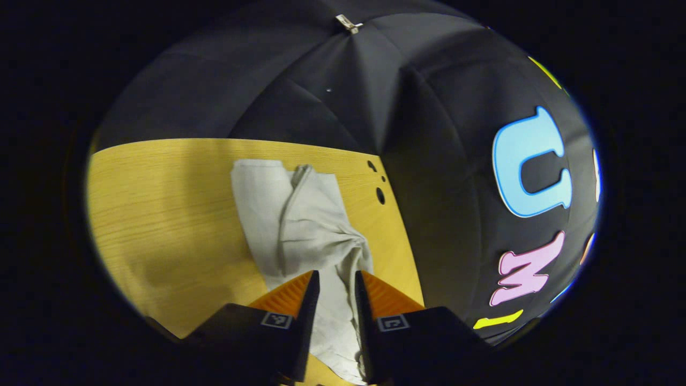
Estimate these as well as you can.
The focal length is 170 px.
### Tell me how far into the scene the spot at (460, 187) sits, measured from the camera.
409 millimeters.

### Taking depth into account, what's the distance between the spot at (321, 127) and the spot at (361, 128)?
136 millimeters.

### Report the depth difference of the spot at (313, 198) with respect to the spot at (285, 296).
152 millimeters.

